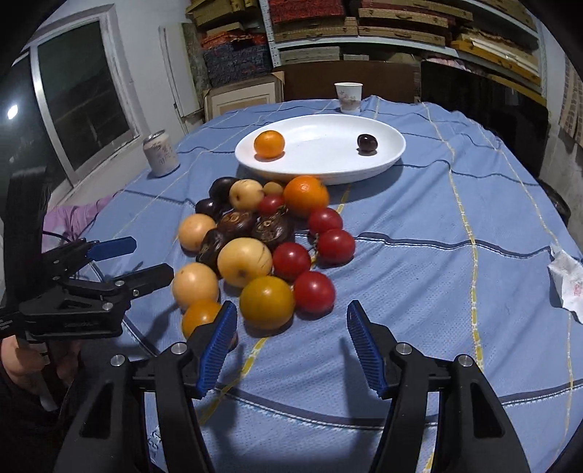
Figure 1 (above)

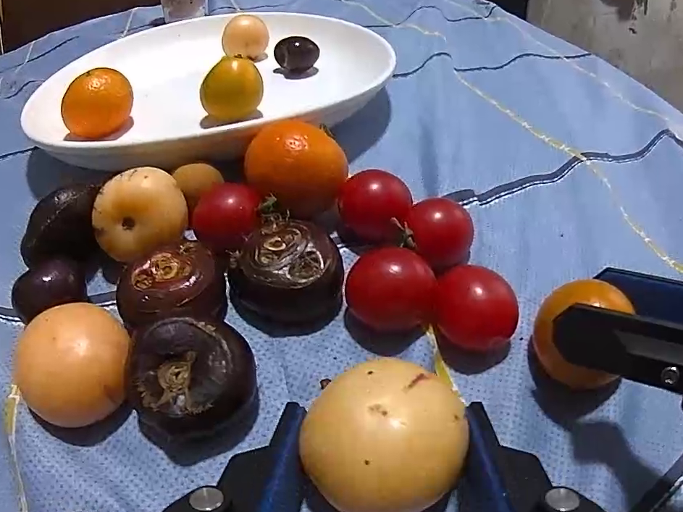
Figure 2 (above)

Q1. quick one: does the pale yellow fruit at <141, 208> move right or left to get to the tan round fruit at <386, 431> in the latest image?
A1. Right.

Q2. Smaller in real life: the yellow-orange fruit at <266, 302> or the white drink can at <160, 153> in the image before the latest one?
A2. The yellow-orange fruit.

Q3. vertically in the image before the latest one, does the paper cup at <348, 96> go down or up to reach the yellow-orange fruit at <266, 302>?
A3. Down.

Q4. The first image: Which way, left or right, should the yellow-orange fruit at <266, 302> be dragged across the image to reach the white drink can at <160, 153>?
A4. Left.

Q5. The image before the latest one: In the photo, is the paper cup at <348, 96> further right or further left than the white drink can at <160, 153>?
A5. Right.

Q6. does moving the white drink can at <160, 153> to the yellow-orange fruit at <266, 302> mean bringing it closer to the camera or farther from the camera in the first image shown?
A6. Closer.

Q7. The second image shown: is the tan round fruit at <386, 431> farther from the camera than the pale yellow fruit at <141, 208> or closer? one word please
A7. Closer.

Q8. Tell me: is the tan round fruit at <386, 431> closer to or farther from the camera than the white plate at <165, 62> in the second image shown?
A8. Closer.

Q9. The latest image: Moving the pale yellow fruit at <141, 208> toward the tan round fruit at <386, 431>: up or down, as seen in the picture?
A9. Down.

